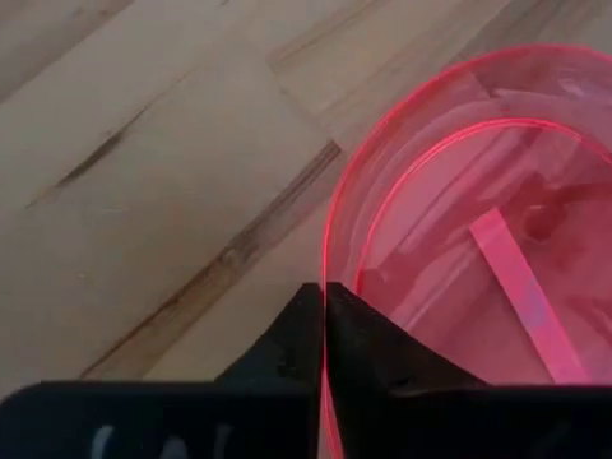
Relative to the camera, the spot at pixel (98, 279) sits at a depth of 10.0 cm.
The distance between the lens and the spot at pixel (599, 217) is 14.6 cm.
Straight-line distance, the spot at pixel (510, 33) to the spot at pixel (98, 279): 14.8 cm.
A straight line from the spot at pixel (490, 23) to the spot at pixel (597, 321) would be 10.7 cm long.
